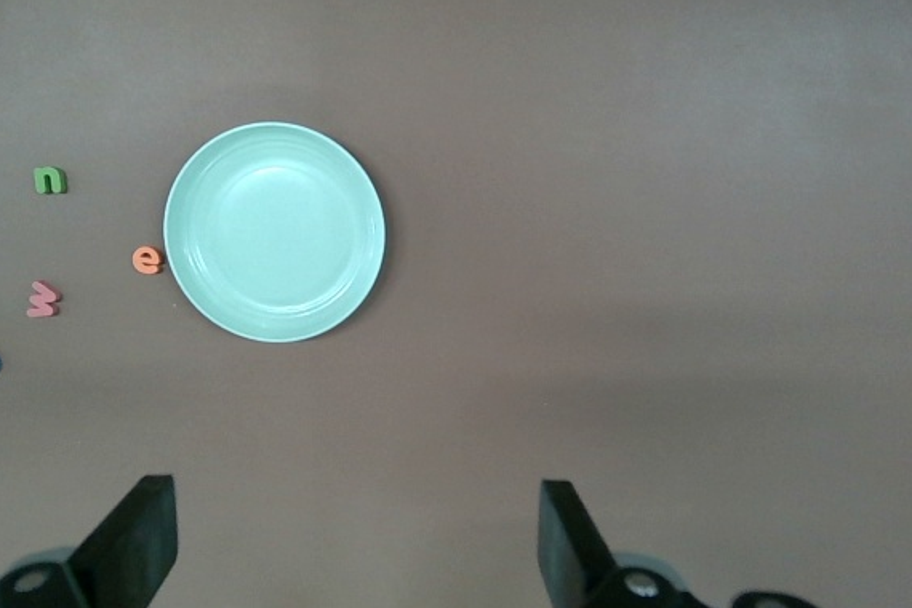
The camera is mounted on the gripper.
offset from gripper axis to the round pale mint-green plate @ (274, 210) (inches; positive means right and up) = (-4, 3)
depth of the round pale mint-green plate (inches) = 23
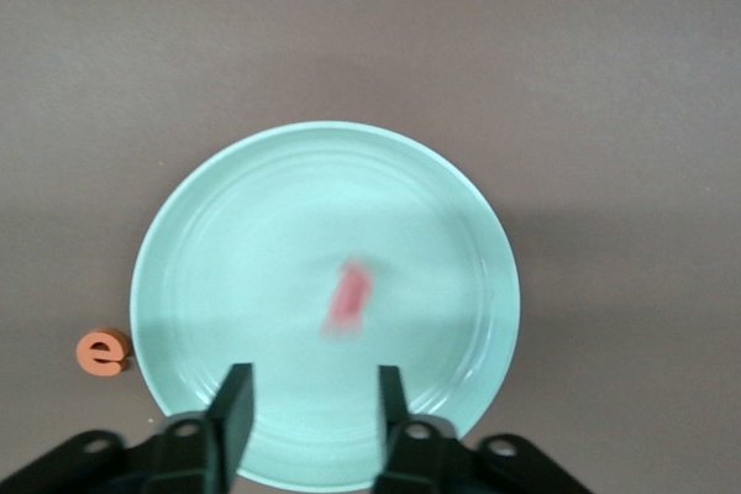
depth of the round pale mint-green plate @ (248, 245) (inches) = 10
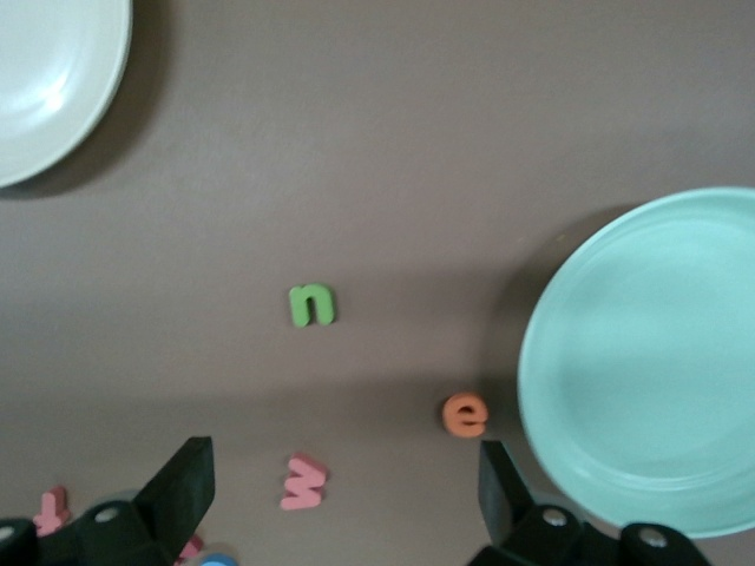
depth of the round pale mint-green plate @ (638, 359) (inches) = 11
